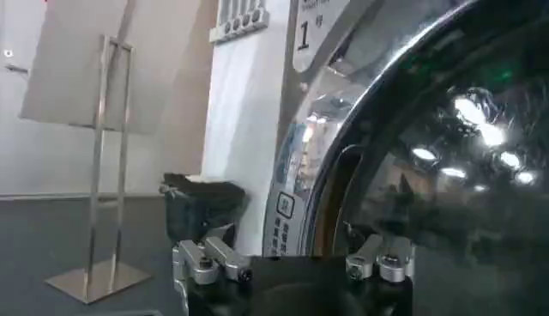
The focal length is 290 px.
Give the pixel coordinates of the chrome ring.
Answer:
[300,162]

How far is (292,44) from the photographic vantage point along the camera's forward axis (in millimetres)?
374

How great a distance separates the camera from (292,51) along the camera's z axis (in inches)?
14.67
